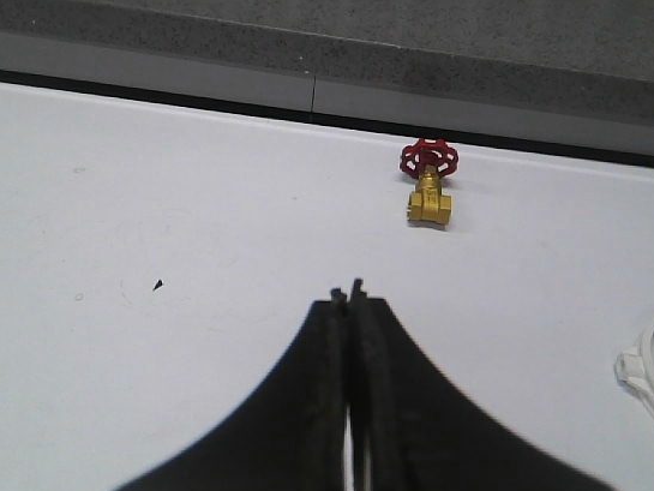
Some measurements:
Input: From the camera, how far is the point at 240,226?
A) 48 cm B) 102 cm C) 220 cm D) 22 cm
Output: A
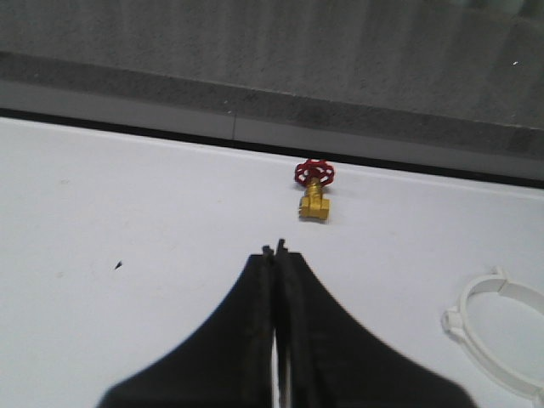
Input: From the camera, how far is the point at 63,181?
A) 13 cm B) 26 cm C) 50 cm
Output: C
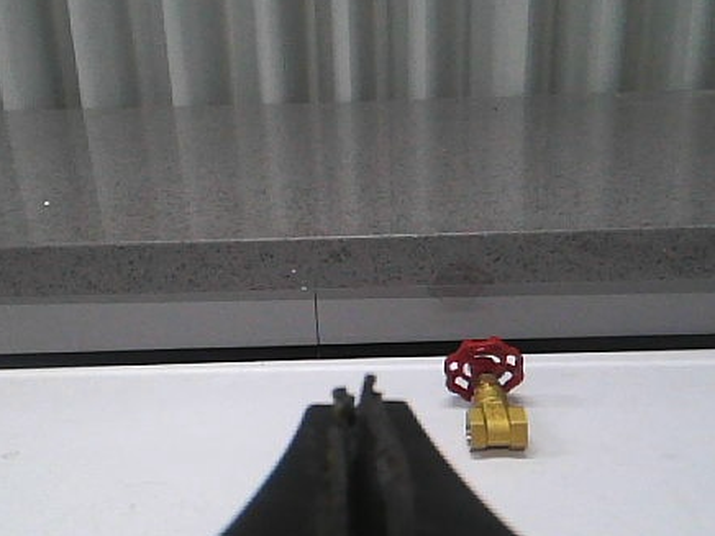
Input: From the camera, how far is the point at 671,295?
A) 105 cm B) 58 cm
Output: B
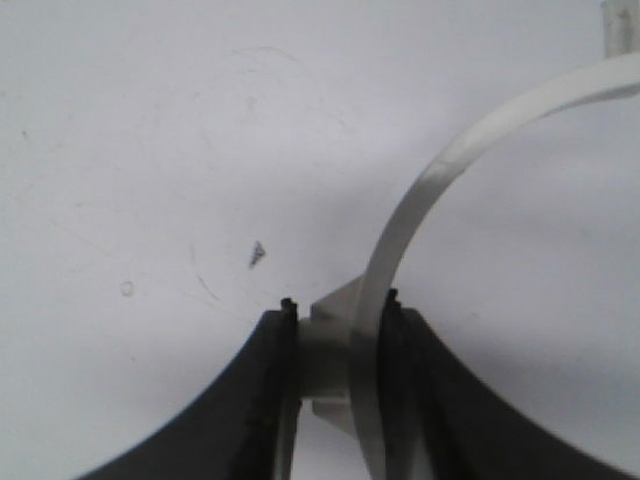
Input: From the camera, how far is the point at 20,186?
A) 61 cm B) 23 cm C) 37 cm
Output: B
